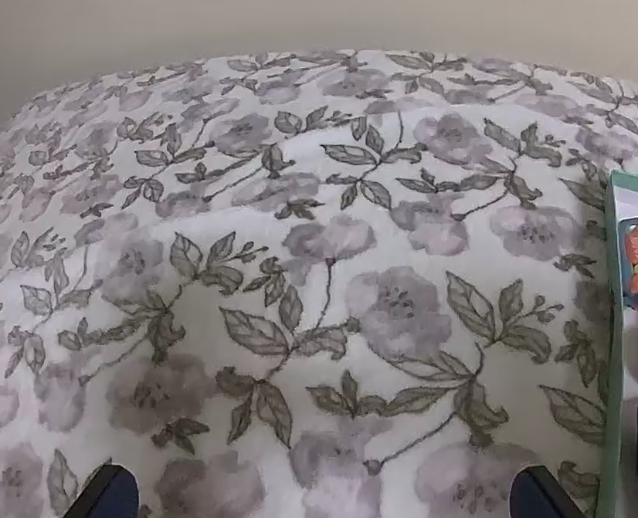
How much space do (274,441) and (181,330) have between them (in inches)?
4.29

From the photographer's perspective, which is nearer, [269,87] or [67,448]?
[67,448]

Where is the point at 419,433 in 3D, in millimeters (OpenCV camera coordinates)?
(56, 95, 246)

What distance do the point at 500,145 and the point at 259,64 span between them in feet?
1.09

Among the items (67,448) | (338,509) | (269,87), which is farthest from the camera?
(269,87)

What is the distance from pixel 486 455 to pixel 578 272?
0.501ft

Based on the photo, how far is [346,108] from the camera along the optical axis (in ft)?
1.54

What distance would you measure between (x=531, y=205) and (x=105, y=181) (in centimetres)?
40.9

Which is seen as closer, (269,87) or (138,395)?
(138,395)

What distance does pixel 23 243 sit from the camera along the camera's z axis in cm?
42.6

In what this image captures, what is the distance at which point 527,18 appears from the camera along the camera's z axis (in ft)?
1.56

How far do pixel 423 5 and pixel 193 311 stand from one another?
448mm

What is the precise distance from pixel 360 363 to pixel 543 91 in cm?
37.6

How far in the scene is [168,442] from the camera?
263 mm

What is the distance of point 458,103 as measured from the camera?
0.45 metres

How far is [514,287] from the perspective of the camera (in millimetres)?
300

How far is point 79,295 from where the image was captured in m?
0.36

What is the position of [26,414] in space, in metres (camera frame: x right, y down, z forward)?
(-0.218, 0.106, 0.290)

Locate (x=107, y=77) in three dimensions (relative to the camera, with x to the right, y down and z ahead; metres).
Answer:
(-0.333, -0.303, 0.673)

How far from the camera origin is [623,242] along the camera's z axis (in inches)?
11.32

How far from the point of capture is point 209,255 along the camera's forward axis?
14.17 inches

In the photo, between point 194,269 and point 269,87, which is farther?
point 269,87

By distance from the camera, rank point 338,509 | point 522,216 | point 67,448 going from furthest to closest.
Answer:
1. point 522,216
2. point 67,448
3. point 338,509
